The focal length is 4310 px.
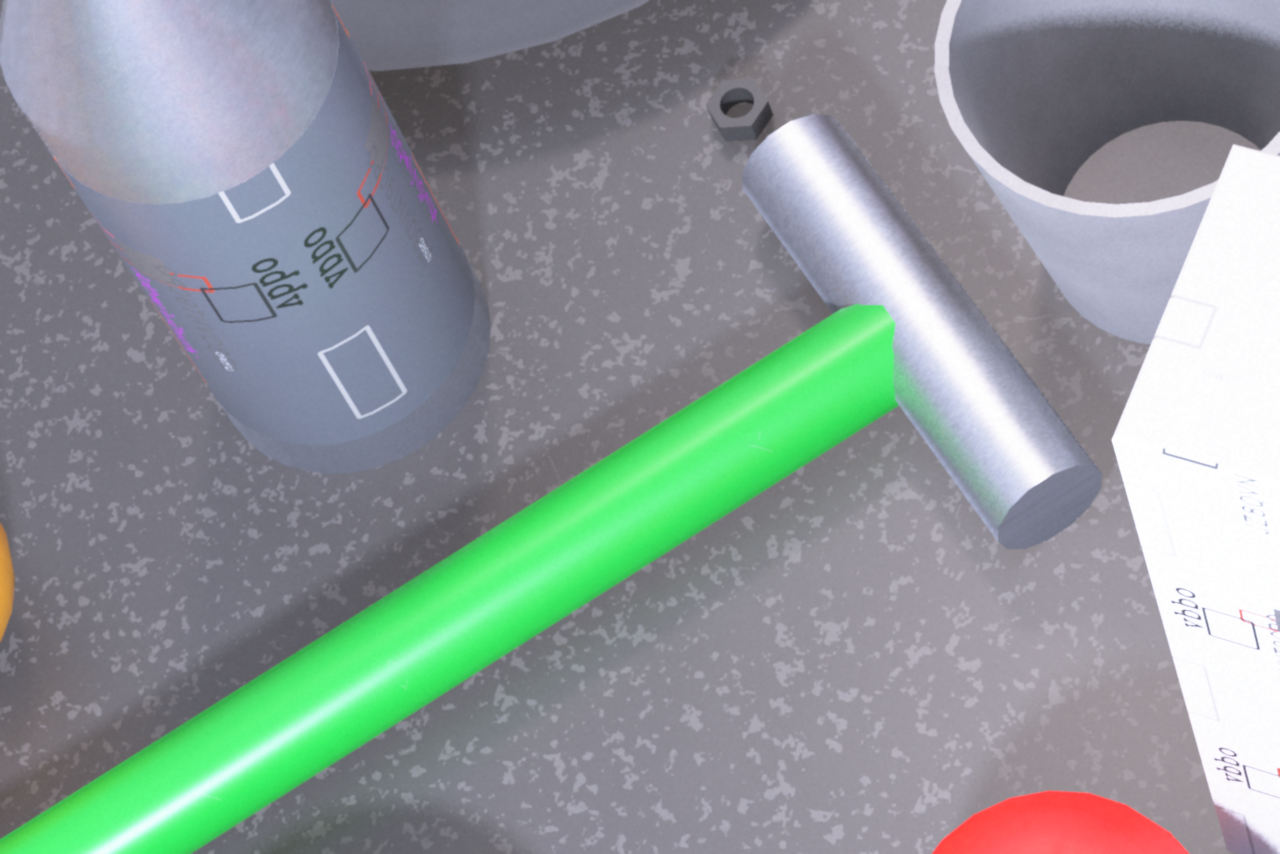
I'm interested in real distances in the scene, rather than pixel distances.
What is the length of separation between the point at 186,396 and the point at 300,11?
16.5 cm

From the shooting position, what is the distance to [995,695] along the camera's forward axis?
36.56 inches

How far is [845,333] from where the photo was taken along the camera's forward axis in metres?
0.947

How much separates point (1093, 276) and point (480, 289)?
15.3 centimetres

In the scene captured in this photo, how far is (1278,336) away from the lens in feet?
2.405

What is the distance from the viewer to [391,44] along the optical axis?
101.6cm

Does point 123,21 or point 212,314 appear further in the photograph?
point 212,314

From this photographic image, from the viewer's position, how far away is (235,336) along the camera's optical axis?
36.66 inches

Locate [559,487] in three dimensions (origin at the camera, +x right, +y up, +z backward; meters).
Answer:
(-0.018, -0.013, -0.953)

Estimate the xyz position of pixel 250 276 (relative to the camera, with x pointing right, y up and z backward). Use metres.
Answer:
(-0.082, 0.032, -0.907)

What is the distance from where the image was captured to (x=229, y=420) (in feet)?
3.288

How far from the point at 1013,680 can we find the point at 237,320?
0.184 m

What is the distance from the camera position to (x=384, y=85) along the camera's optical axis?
1035 mm

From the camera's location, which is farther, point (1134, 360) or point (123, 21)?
point (1134, 360)

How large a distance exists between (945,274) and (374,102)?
135 millimetres

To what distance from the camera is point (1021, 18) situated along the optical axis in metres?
0.935

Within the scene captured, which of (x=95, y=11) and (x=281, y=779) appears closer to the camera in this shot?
(x=95, y=11)
